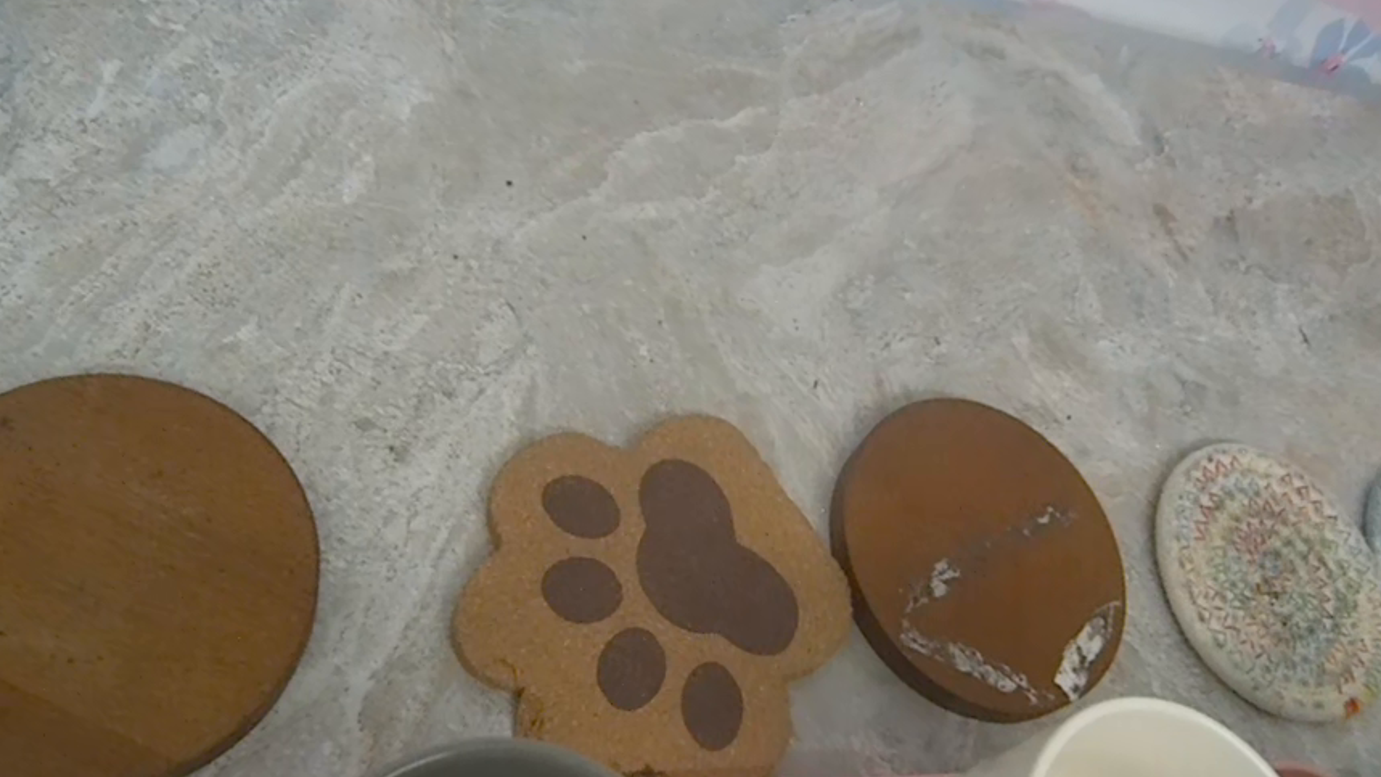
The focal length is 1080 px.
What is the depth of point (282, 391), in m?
0.322
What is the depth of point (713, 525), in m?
0.339
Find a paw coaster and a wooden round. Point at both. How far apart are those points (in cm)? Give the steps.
Paw coaster: at (653, 592), depth ~ 32.4 cm
Wooden round: at (86, 538), depth ~ 27.9 cm
Difference in the image plane ~ 14.6 cm
Depth difference = 32.4 - 27.9 = 4.5 cm
Distance = sqrt(difference in the image plane**2 + depth difference**2) = sqrt(14.6**2 + 4.5**2) = 15.3 cm
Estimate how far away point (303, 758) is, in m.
0.283
